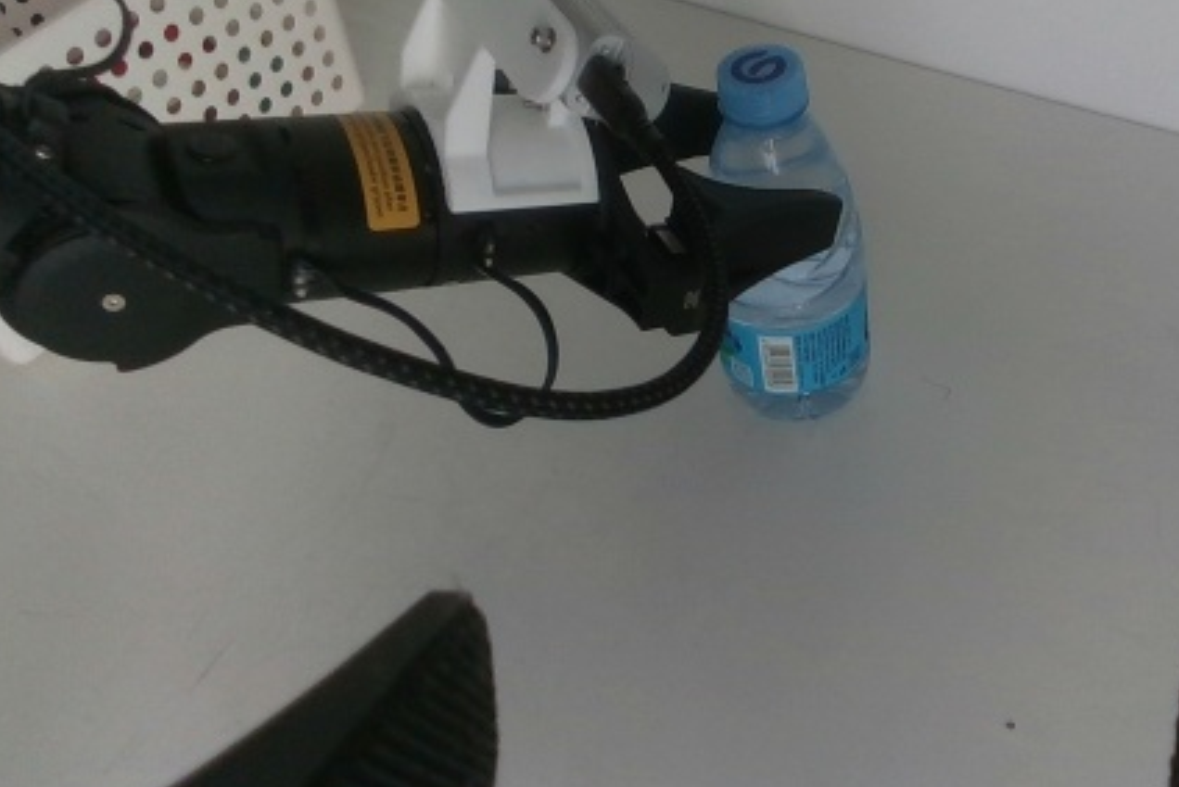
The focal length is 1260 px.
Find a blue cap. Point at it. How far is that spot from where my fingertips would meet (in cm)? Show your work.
Where the fingertips would meet: at (839, 676), depth ~ 11.9 cm
Blue cap: at (760, 76), depth ~ 43.9 cm
Forward = object depth - fingertip depth = 43.9 - 11.9 = 32.0 cm
Right of the fingertips ~ -1.0 cm
Down from the fingertips ~ -12.4 cm
Total distance = sqrt(forward**2 + right**2 + down**2) = sqrt(32.0**2 + (-1.0)**2 + (-12.4)**2) = 34.3 cm
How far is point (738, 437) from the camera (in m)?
0.55
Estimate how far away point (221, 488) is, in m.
0.55
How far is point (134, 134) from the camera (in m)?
0.35
